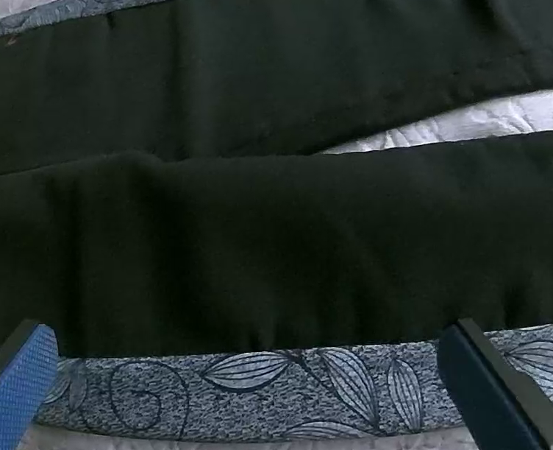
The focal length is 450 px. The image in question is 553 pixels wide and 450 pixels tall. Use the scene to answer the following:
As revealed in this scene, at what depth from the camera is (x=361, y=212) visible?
0.792 feet

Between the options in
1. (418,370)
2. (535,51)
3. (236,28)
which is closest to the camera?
(418,370)

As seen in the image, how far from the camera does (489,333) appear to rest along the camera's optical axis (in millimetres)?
233

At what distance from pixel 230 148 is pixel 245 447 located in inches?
7.58

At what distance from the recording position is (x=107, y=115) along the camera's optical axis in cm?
31.0

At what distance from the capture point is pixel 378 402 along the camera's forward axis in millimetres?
230

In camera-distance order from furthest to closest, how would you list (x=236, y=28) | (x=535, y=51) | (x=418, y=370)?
(x=236, y=28) → (x=535, y=51) → (x=418, y=370)

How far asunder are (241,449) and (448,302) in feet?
0.494

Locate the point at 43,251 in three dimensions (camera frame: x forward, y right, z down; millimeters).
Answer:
(273, -156, 20)

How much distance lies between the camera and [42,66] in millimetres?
327

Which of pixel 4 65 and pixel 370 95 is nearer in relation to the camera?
pixel 370 95

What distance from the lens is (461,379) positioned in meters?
0.098

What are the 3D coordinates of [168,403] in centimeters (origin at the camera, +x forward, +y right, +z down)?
(24.6, -6.2, 10.6)

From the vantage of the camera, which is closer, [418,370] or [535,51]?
[418,370]

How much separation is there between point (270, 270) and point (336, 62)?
0.514ft

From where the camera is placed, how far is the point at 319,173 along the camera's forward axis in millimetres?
245

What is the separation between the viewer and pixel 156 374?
0.250m

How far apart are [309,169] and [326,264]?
5.3 cm

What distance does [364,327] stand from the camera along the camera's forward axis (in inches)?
9.58

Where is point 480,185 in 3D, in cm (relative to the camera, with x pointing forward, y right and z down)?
(23.8, 11.7, -2.1)

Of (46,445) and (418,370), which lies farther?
(46,445)

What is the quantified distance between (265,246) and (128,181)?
9.0 centimetres

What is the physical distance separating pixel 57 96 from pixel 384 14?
264mm
